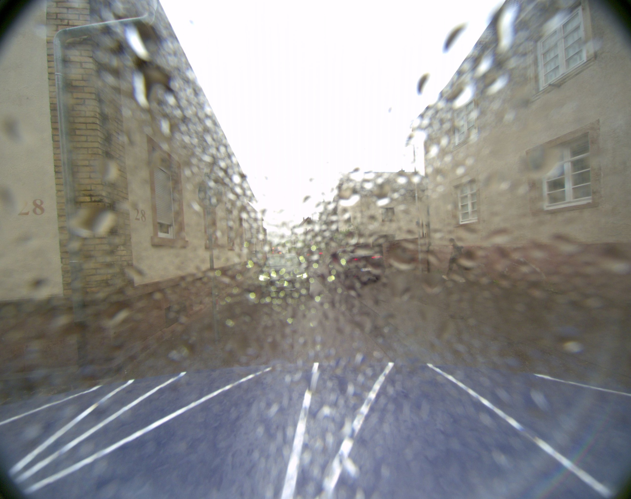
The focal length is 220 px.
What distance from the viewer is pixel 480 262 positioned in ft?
24.3

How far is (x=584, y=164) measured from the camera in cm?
487

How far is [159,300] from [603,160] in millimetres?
9138

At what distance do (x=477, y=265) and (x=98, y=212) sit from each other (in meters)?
9.60

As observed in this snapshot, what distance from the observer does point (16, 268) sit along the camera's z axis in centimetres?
280

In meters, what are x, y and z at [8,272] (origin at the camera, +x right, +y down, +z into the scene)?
(-3.82, 0.26, 2.75)

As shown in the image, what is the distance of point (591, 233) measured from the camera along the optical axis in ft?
15.2

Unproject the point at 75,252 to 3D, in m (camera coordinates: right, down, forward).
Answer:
(-3.06, 0.00, 2.81)

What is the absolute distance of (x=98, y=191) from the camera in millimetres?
2950

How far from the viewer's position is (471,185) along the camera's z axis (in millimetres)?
7855

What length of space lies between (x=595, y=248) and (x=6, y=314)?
389 inches

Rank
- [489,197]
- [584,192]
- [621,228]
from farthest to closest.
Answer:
[489,197]
[584,192]
[621,228]

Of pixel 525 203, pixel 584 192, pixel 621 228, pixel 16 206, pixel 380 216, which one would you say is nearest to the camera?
pixel 16 206

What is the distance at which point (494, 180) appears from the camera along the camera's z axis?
22.2 feet

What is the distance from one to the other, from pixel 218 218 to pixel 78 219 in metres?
5.86

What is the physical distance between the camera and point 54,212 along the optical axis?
278 centimetres

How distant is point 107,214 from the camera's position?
3.09m

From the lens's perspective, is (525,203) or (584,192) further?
(525,203)

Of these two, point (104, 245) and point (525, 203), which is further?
point (525, 203)

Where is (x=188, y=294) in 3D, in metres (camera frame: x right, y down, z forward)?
(-3.17, 1.04, 5.48)

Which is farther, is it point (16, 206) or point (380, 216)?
point (380, 216)

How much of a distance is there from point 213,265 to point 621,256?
993 cm

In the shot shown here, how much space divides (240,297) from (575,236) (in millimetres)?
9501
